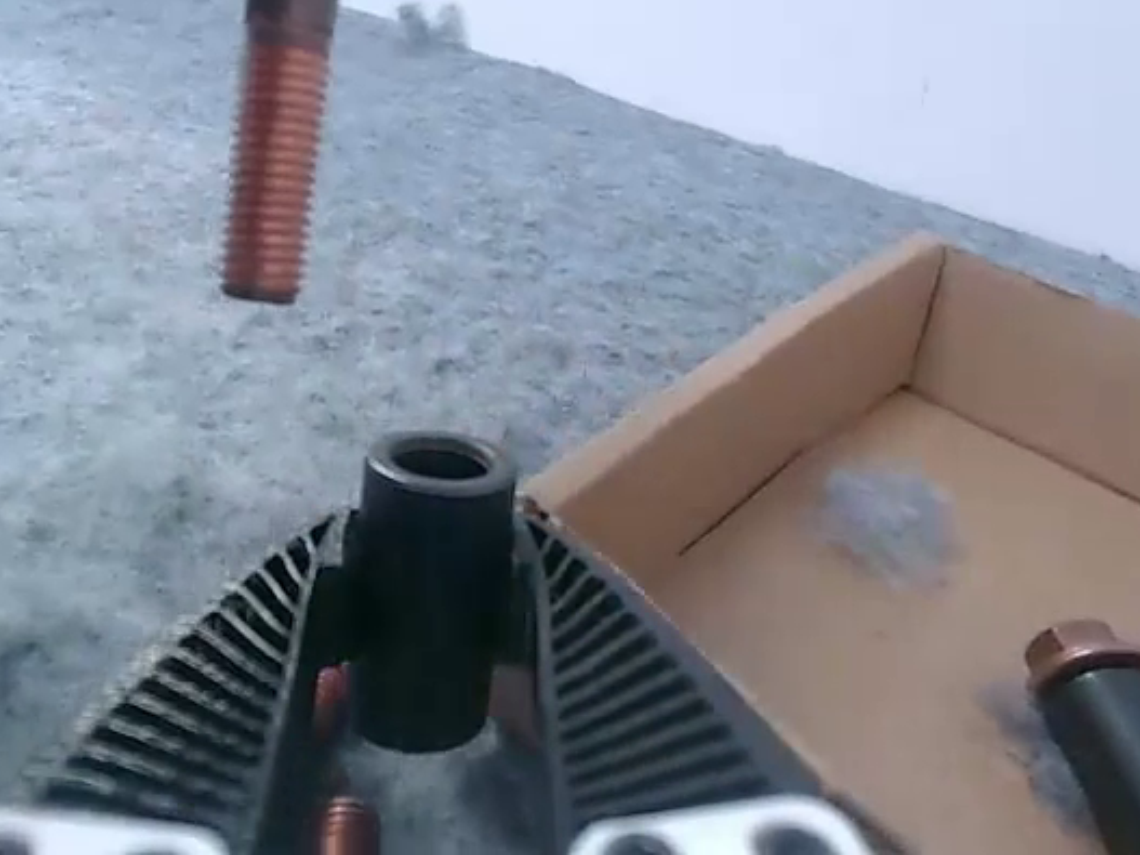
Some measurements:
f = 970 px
**Question:** How broad is the black sleeve? Give it in meters.
**Answer:** 0.020

**Question:** Along whichever side is longest, how long is the black sleeve? Give it in meters.
**Answer:** 0.037

